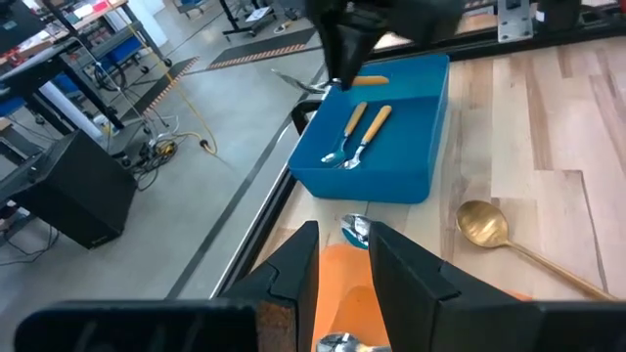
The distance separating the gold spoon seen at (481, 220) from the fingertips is 268 mm.
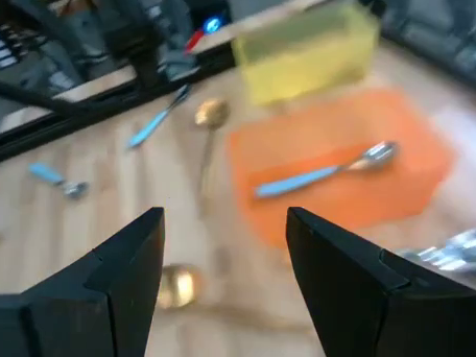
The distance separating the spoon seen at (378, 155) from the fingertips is 307 mm.
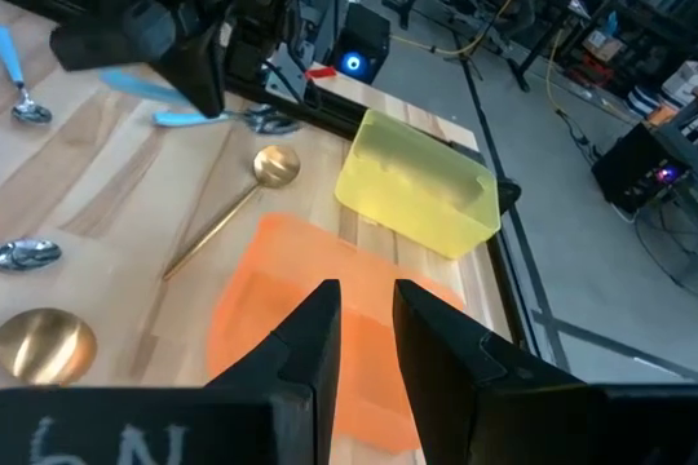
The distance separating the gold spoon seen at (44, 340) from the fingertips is 249 mm.
